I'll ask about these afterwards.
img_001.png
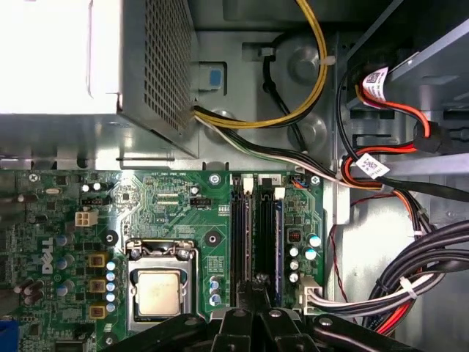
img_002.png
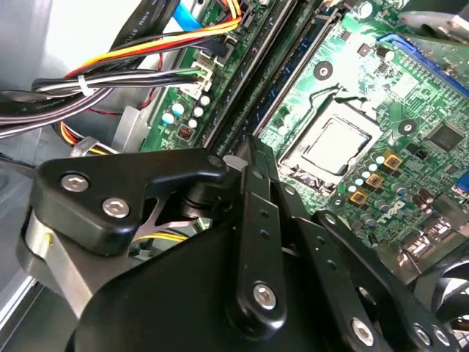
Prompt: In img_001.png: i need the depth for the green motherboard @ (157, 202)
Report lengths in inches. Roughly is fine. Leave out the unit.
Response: 8

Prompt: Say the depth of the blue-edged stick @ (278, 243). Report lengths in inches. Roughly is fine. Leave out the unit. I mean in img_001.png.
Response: 8

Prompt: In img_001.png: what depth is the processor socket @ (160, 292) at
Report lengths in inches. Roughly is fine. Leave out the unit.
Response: 8

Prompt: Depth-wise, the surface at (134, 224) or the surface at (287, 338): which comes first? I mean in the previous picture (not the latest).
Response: surface at (287, 338)

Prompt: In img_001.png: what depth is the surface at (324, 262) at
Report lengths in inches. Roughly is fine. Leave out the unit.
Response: 8

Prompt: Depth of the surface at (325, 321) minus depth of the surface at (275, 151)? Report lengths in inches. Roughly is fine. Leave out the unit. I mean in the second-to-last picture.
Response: -4

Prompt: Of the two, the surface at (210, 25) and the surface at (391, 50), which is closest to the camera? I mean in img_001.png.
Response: surface at (391, 50)

